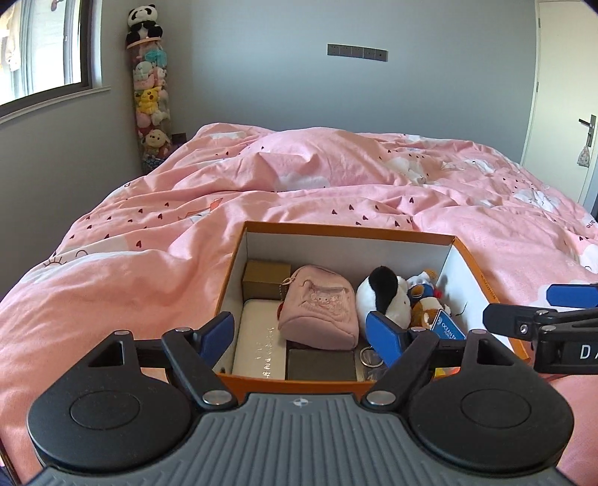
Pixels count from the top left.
(1) For the small brown box at (265, 278) and the white flat case at (258, 348), whose distance to the camera is larger? Return JSON.
Solution: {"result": "small brown box"}
(2) Which of the two, the rumpled pink duvet at (336, 179) or the dark box at (321, 364), is further from the camera? Return JSON.
Solution: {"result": "rumpled pink duvet"}
(3) Along the viewing direction, how far away is the black-and-white plush at (381, 291) (cm)? No need to be exact. Return JSON.
Solution: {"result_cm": 30}
(4) Can you tell how far the pink pouch at (317, 310) is from the camera (cm)? No need to be exact. Return JSON.
Solution: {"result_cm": 30}
(5) When you look at this photo, can you tell me which of the two, the surface at (428, 176) or the orange box at (347, 230), is positioned farther away from the camera that took it? Return JSON.
Solution: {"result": "surface at (428, 176)"}
(6) Please estimate how far the dark box at (321, 364) lies from the small brown box at (265, 278). Measure in cm. No need to be exact. Return JSON.
Solution: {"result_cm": 13}
(7) what is the distance from camera to the surface at (435, 215) minus the distance to the surface at (301, 294)
Measure in cm. No need to be exact. Return JSON.
Solution: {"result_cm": 17}
(8) Depth order question: does the surface at (251, 42) come after the surface at (189, 131) going away from the camera? Return JSON.
Solution: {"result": false}
